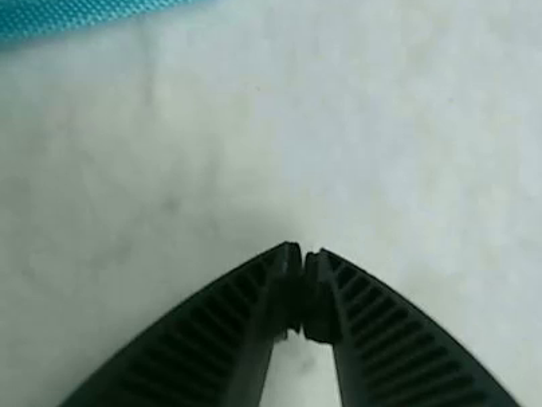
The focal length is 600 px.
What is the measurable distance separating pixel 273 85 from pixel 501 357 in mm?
94

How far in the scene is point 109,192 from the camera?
15.4 centimetres

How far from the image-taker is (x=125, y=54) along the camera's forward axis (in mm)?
156

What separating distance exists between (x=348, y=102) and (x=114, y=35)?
6.2 centimetres

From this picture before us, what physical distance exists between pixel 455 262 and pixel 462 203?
0.052ft

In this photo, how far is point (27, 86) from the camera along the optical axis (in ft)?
0.508

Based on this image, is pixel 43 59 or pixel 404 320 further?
pixel 43 59

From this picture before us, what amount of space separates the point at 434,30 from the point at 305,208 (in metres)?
0.061

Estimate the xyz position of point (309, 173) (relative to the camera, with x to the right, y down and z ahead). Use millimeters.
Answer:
(10, -8, 157)

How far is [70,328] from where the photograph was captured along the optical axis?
0.497 ft

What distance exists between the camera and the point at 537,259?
6.28 inches

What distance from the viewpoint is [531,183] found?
0.160m

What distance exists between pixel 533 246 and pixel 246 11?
100 millimetres

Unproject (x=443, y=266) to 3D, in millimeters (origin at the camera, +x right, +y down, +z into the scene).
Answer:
(46, 17, 158)

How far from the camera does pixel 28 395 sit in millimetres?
150

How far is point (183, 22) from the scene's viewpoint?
0.516ft

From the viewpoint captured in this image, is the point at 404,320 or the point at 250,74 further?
the point at 250,74

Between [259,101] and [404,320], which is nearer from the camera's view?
[404,320]

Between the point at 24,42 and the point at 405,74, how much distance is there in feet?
0.318

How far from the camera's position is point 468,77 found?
16.1 cm

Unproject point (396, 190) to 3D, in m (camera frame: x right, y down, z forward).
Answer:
(0.033, -0.004, 0.158)
